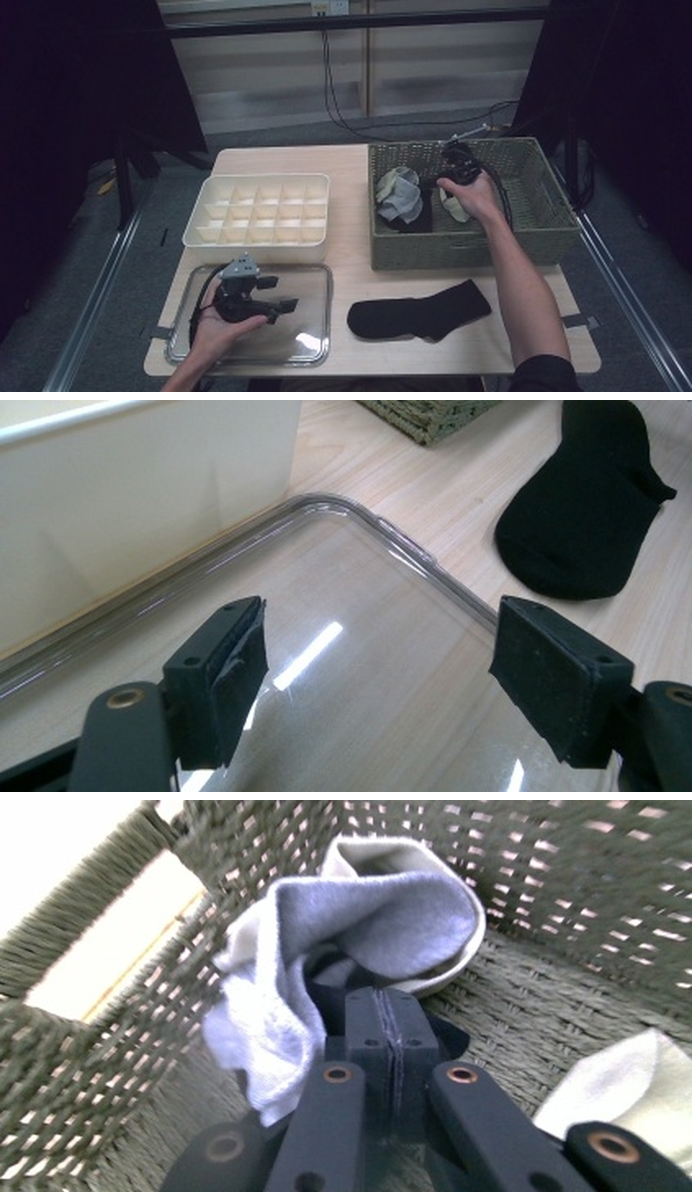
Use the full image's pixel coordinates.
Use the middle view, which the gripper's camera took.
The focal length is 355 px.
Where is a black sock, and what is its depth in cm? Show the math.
Location: (582, 515)
Edges: (538, 472), (647, 531)
Span in the image = √((647 - 538)² + (531 - 472)²) = 124 px
Actual span ≈ 7.8 cm
Distance from the camera = focal length × actual span / span in the image = 355 × 7.8 / 124 = 22.3 cm
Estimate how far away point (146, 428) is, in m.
0.100
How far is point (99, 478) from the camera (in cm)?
10.0
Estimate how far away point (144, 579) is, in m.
0.147
